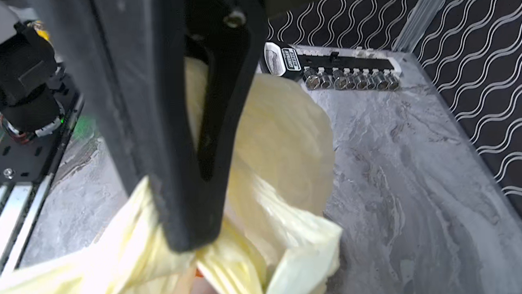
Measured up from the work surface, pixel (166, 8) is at 13.3 inches.
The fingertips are 10.5 inches off the work surface.
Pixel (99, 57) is 12.9 inches above the work surface.
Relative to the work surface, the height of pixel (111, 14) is 13.2 inches.
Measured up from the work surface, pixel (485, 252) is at 0.0 inches.
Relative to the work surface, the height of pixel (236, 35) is 12.4 inches.
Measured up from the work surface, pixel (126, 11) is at 13.2 inches.
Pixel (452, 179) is 0.0 inches above the work surface.
